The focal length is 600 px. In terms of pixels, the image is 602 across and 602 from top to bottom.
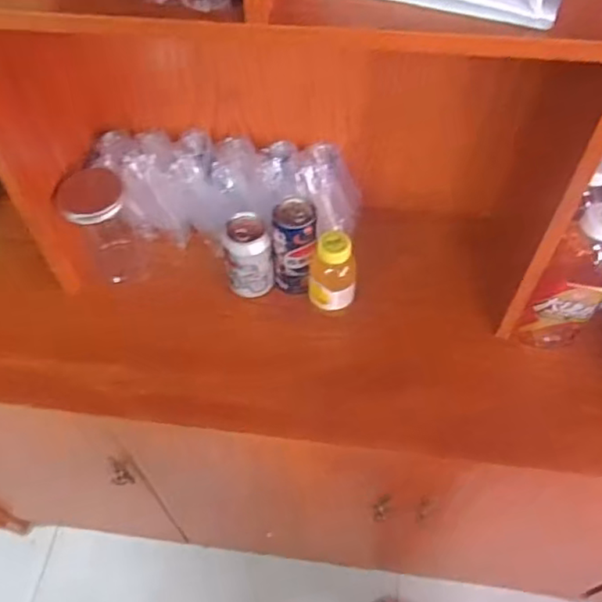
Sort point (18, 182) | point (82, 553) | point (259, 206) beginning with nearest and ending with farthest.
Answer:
point (18, 182) → point (259, 206) → point (82, 553)

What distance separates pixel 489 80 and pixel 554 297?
27.4cm

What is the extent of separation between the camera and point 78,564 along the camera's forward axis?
1.36m

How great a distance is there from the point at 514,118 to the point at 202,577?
1142 mm

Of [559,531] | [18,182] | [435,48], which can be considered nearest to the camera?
[435,48]

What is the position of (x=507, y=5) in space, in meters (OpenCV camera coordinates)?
(0.160, -0.230, 0.465)

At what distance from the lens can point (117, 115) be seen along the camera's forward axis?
836 millimetres

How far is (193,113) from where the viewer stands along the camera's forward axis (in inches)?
32.19

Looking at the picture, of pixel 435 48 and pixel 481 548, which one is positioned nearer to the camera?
pixel 435 48

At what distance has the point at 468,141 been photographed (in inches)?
32.10

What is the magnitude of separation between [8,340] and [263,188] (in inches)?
16.13

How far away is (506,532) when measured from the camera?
1.23 metres

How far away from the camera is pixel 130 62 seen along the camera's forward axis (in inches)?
31.86

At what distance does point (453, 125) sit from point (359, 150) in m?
0.13

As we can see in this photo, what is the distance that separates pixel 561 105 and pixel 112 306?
64.1 centimetres

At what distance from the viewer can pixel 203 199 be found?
81.6 centimetres

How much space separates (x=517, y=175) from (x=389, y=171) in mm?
177

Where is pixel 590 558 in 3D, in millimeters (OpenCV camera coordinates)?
(552, 490, 1178)

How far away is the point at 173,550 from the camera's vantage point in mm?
1387

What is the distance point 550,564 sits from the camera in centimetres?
122.3

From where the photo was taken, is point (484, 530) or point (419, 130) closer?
point (419, 130)

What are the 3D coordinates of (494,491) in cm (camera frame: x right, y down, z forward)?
(37.7, 37.0, 119.7)

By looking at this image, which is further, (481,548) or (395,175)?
(481,548)
